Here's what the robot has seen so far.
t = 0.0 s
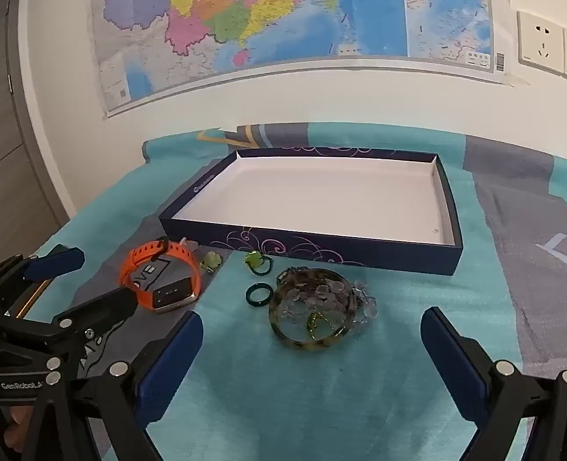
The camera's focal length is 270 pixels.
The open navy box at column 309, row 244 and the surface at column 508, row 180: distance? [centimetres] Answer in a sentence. The 3D distance between the open navy box at column 309, row 244 and the surface at column 508, row 180 comes to 35.0 cm.
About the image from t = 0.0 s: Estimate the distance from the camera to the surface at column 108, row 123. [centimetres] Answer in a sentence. The estimated depth of the surface at column 108, row 123 from the camera is 64.2 cm.
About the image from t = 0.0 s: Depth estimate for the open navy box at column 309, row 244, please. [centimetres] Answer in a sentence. The open navy box at column 309, row 244 lies at roughly 21.8 cm from the camera.
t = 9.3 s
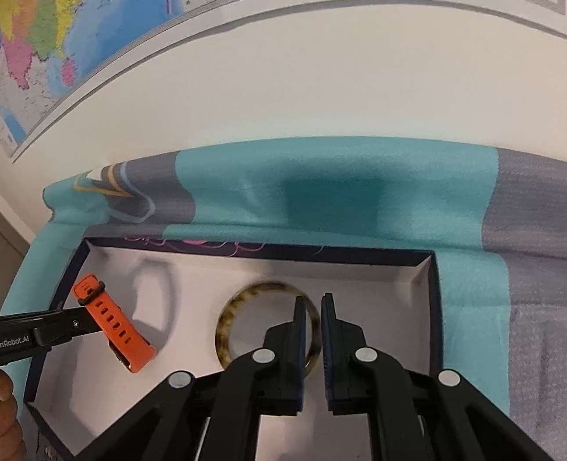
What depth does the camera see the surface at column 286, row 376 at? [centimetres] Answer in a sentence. The distance from the camera to the surface at column 286, row 376 is 7.1 cm.
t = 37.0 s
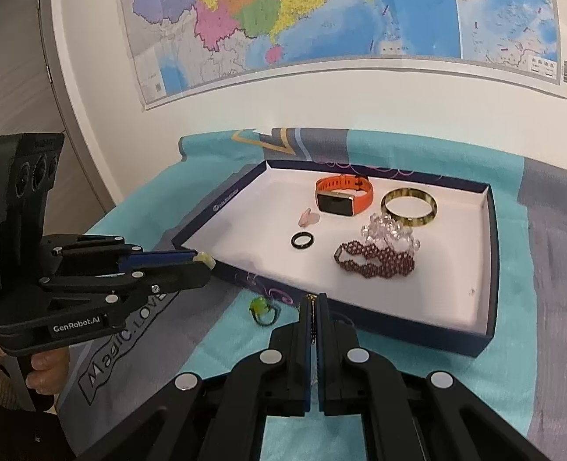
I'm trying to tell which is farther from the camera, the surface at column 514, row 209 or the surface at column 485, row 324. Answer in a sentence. Given the surface at column 514, row 209 and the surface at column 485, row 324, the farther one from the lens is the surface at column 514, row 209.
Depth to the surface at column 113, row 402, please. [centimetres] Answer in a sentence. The estimated depth of the surface at column 113, row 402 from the camera is 16.5 cm.
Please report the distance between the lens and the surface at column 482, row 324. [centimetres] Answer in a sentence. From where the picture was taken, the surface at column 482, row 324 is about 14.0 cm away.
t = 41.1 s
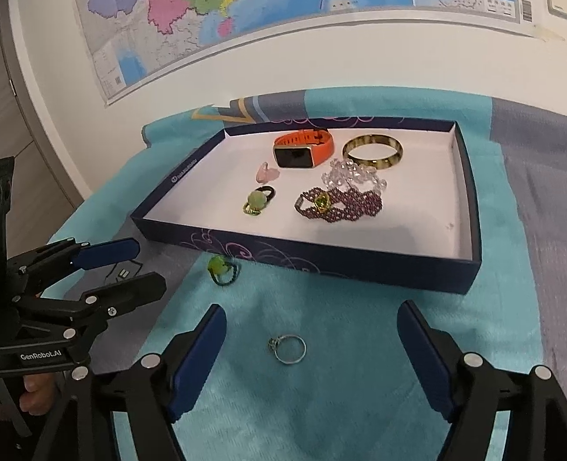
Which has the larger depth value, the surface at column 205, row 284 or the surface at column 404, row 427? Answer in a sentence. Looking at the surface at column 205, row 284 and the surface at column 404, row 427, the one further back is the surface at column 205, row 284.
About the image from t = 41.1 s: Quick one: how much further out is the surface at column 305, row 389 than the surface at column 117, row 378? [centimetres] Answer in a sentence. From the viewpoint, the surface at column 305, row 389 is farther than the surface at column 117, row 378 by approximately 5.8 cm.
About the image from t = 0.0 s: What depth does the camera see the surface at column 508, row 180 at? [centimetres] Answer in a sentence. In camera coordinates, the surface at column 508, row 180 has a depth of 30.4 cm.
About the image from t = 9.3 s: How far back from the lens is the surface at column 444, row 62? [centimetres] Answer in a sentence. The camera is separated from the surface at column 444, row 62 by 11.3 cm.
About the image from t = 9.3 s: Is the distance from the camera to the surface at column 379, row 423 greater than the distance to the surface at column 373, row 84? No
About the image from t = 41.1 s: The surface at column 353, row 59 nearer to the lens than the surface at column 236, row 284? No
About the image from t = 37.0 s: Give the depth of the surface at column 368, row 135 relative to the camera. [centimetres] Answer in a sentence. The camera is separated from the surface at column 368, row 135 by 35.2 cm.
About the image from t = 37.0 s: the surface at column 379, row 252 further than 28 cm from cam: No
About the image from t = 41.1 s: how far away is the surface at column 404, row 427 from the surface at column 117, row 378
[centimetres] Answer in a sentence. The surface at column 117, row 378 and the surface at column 404, row 427 are 12.2 cm apart.
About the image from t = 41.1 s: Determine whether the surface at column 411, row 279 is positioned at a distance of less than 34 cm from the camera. Yes
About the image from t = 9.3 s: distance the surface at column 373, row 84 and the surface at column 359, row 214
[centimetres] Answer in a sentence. In the real scene, the surface at column 373, row 84 and the surface at column 359, row 214 are separated by 9.4 cm, point to point.
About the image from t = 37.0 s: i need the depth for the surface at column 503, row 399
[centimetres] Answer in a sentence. The surface at column 503, row 399 is at a depth of 10.1 cm.
